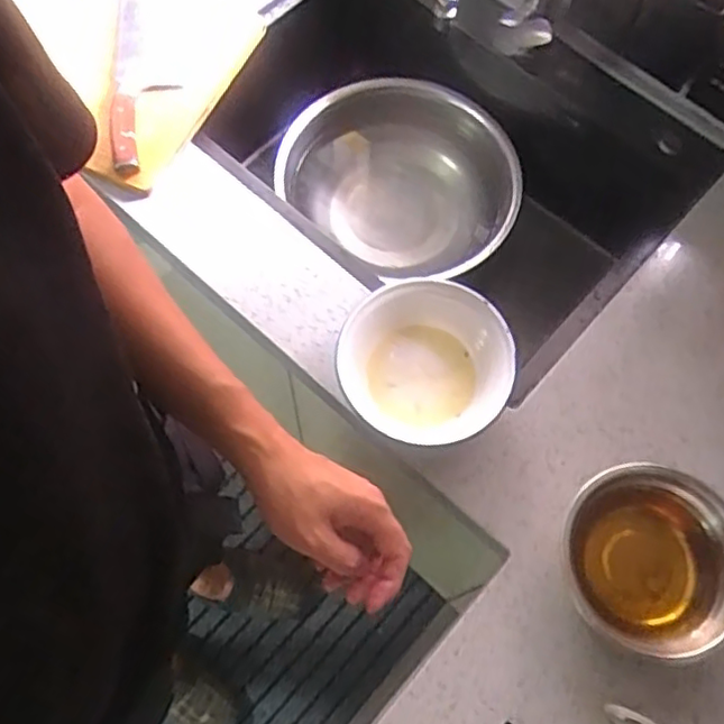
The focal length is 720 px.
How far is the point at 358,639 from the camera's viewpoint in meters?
1.333

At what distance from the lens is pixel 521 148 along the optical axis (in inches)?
39.96

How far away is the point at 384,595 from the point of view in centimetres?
51.3

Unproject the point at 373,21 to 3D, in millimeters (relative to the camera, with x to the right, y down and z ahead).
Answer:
(16, -496, 1039)

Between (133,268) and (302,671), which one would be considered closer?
(133,268)

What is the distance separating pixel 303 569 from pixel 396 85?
2.887ft

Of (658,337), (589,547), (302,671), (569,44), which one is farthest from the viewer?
(302,671)

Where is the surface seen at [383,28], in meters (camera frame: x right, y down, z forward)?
(0.031, -0.484, 1.033)

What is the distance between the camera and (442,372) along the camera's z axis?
75.3 centimetres

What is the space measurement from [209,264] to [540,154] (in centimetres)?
50.0

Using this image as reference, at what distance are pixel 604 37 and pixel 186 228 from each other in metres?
0.534

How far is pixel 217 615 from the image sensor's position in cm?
135.5

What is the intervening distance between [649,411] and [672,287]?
0.156m

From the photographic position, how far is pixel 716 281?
807 mm

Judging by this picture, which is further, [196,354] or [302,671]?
[302,671]

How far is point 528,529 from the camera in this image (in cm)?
69.4

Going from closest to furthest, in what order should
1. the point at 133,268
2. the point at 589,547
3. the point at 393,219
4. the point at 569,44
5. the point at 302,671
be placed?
the point at 133,268
the point at 589,547
the point at 569,44
the point at 393,219
the point at 302,671

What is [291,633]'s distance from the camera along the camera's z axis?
135.0cm

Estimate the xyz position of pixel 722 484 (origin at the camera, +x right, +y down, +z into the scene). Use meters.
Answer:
(0.358, 0.121, 0.709)

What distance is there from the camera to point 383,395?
0.750m

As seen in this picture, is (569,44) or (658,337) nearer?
(658,337)

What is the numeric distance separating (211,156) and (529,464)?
519mm

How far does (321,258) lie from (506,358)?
0.777 feet
